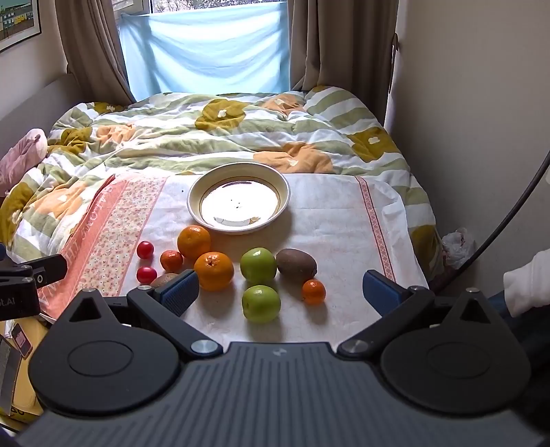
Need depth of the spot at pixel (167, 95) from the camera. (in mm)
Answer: 1344 mm
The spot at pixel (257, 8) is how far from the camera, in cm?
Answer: 122.2 cm
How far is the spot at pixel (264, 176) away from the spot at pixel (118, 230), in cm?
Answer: 34.2 cm
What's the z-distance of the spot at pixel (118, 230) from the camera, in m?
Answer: 0.467 m
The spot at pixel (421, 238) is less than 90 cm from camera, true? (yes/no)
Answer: Yes
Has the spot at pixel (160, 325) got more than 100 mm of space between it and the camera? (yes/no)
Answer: No
